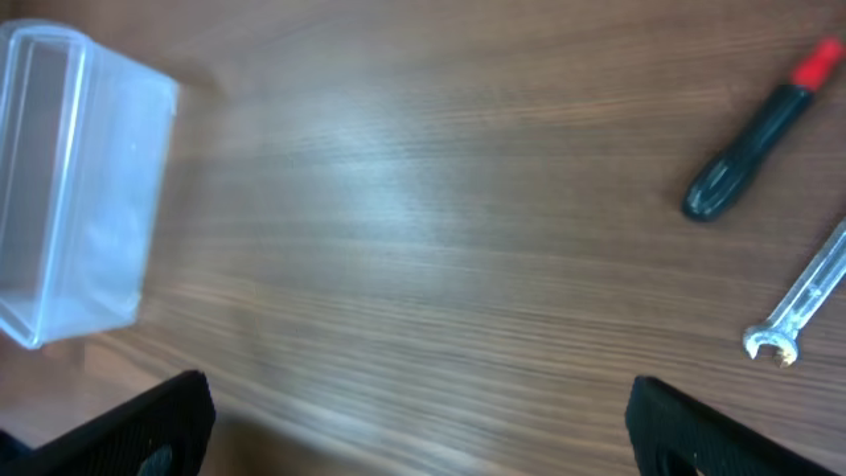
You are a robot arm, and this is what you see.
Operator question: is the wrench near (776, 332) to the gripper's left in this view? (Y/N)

N

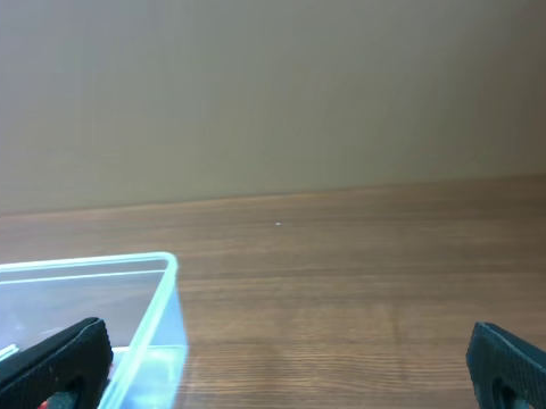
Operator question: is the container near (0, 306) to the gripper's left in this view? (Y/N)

Y

